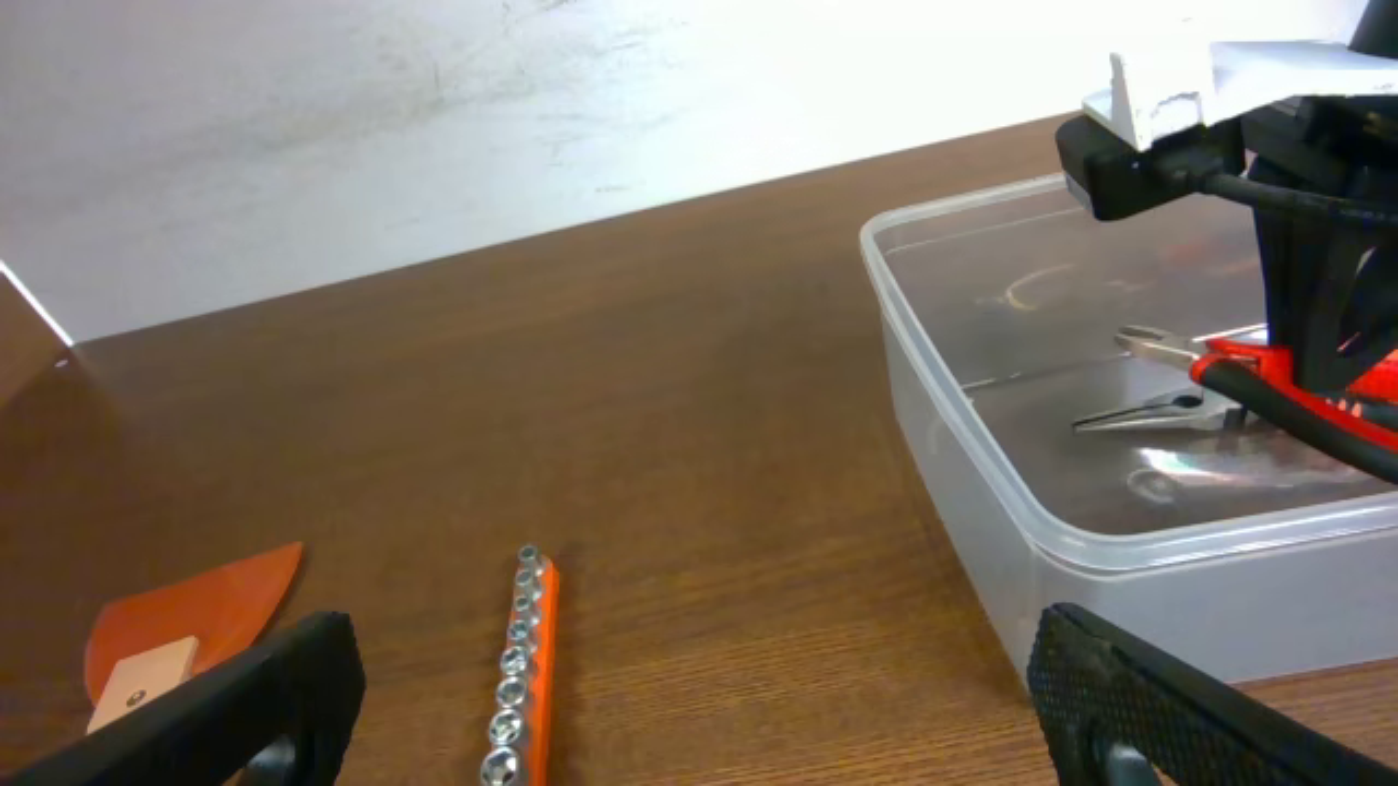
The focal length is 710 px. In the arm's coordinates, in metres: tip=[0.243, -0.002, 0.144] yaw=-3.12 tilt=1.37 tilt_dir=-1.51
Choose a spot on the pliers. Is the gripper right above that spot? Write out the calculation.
Pliers: pixel (1342, 424)
Where the gripper would land: below the image
Gap right in the image ≈ 0.196 m
Gap up in the image ≈ 0.126 m
Image right, in the arm's axes = (cos(yaw), sin(yaw)) = (cos(-3.12), sin(-3.12)) = (-1.000, -0.022)
Image up, in the arm's axes = (-sin(yaw), cos(yaw)) = (0.022, -1.000)
Move = gap right × image right + gap up × image up = 0.196 × (-1.000, -0.022) + 0.126 × (0.022, -1.000) = (-0.193, -0.130) m
New position = tip + move = (0.243, -0.002) + (-0.193, -0.130) = (0.050, -0.132) m
Distance to move = √((-0.193)² + (-0.130)²) = 0.233 m
Lined up (within 0.02 m)? 0.233 ≥ 0.02, so no
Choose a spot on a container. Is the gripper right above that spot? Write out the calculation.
Container: pixel (1215, 536)
Where the gripper would land: below the image
Gap right in the image ≈ 0.110 m
Gap up in the image ≈ 0.056 m
Image right, in the arm's axes = (cos(yaw), sin(yaw)) = (cos(-3.12), sin(-3.12)) = (-1.000, -0.022)
Image up, in the arm's axes = (-sin(yaw), cos(yaw)) = (0.022, -1.000)
Move = gap right × image right + gap up × image up = 0.110 × (-1.000, -0.022) + 0.056 × (0.022, -1.000) = (-0.109, -0.058) m
New position = tip + move = (0.243, -0.002) + (-0.109, -0.058) = (0.134, -0.060) m
Distance to move = √((-0.109)² + (-0.058)²) = 0.123 m
Lined up (within 0.02 m)? 0.123 ≥ 0.02, so no
